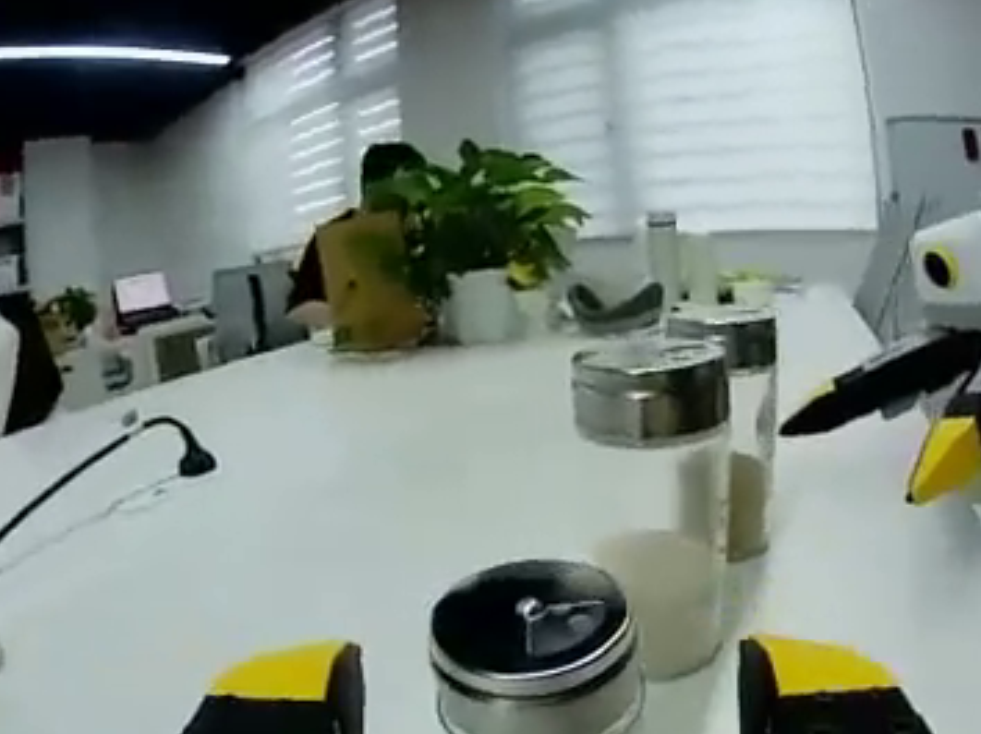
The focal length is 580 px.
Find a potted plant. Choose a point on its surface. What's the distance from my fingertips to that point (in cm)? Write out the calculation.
Where the fingertips would meet: pixel (546, 614), depth ≈ 12.4 cm
Potted plant: pixel (486, 217), depth ≈ 93.1 cm
Forward = object depth - fingertip depth = 93.1 - 12.4 = 80.7 cm
Right of the fingertips ≈ -11.5 cm
Down from the fingertips ≈ -33.4 cm
Total distance = √(forward² + right² + down²) = √(80.7² + (-11.5)² + (-33.4)²) = 88.1 cm
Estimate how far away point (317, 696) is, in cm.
7.8
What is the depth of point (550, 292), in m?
1.018
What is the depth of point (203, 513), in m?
0.368
